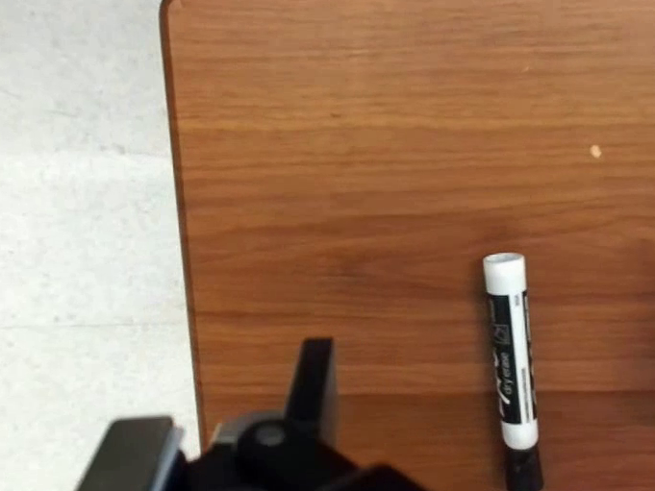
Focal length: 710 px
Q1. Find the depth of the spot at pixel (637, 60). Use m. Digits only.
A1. 0.295

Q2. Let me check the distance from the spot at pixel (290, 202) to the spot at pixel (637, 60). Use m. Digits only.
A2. 0.163

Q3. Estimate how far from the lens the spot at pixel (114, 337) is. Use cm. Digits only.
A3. 113.4

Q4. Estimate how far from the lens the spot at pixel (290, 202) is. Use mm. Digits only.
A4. 322

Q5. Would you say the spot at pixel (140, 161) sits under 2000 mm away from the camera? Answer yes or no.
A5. yes

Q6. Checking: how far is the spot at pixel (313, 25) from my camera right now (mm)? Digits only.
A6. 307

